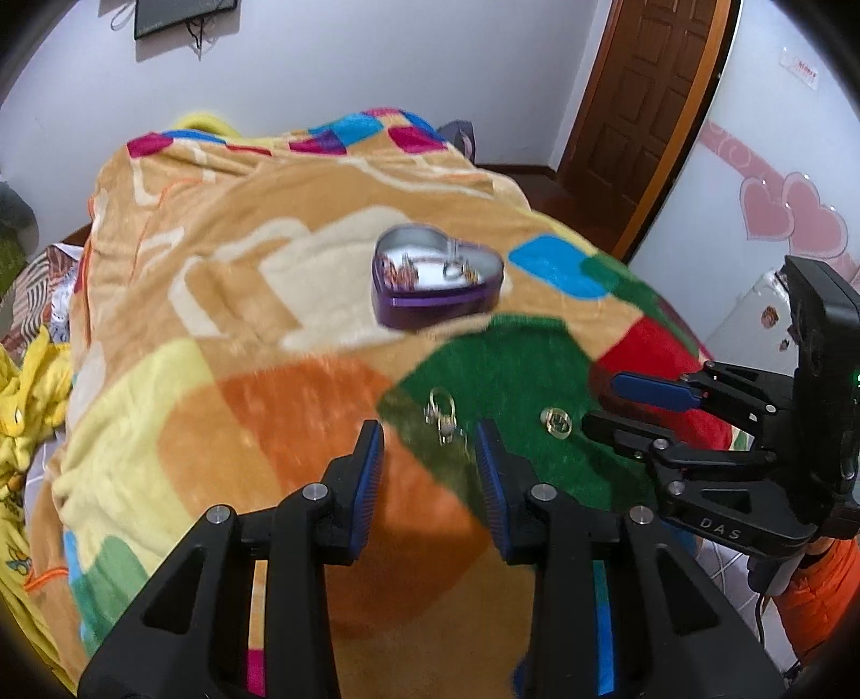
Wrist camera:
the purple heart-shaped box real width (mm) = 91
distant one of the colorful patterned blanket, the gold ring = gold ring
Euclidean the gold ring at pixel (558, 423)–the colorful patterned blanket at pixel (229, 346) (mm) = 197
